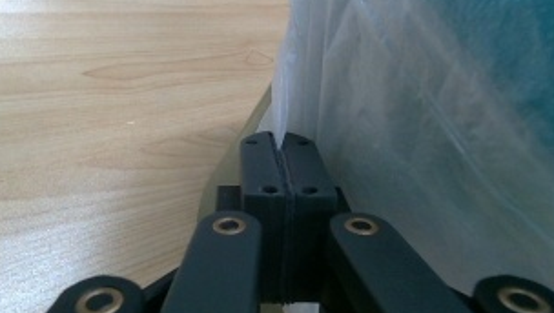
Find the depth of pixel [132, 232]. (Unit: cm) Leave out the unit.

17.9

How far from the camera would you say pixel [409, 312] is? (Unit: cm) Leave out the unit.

5.6

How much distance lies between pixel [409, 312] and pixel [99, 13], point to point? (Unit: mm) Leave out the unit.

256

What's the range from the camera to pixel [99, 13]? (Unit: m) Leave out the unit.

0.245

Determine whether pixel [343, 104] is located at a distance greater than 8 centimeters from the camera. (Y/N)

Y

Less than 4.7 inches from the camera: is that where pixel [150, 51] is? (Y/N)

N

